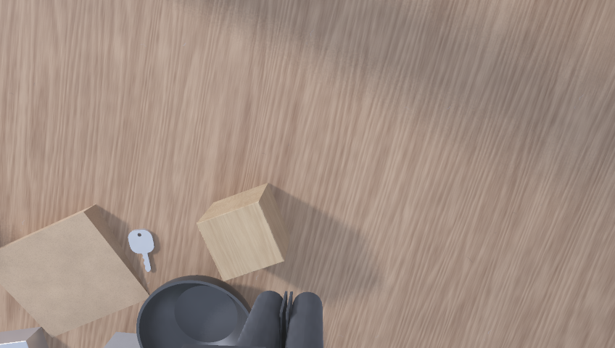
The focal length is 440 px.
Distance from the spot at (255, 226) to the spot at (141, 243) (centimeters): 14.7
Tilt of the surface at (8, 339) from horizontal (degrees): 89
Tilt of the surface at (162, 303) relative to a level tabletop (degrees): 45
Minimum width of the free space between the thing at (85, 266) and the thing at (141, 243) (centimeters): 1.1
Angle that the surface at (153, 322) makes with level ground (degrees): 56
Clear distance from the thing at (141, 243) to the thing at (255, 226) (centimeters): 7.3
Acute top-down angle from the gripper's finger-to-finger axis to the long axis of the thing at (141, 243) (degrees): 82
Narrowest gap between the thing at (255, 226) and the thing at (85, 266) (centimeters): 10.9
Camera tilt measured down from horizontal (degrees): 75
